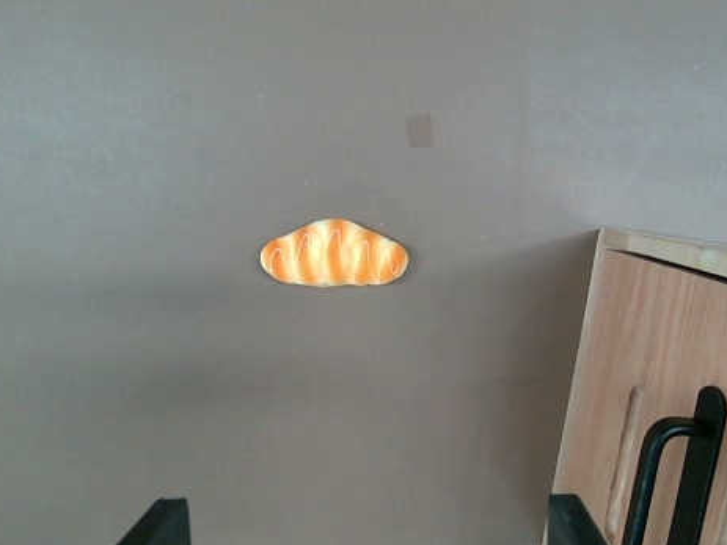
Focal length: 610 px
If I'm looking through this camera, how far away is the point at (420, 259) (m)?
0.591

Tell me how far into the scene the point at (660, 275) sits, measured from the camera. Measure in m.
0.423

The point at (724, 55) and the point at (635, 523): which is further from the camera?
point at (724, 55)

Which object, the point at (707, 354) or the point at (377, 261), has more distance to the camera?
point at (377, 261)

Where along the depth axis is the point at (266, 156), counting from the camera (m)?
0.593

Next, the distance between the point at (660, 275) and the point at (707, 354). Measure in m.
0.097

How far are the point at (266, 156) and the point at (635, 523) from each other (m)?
0.439

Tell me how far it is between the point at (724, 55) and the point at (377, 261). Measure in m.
0.376

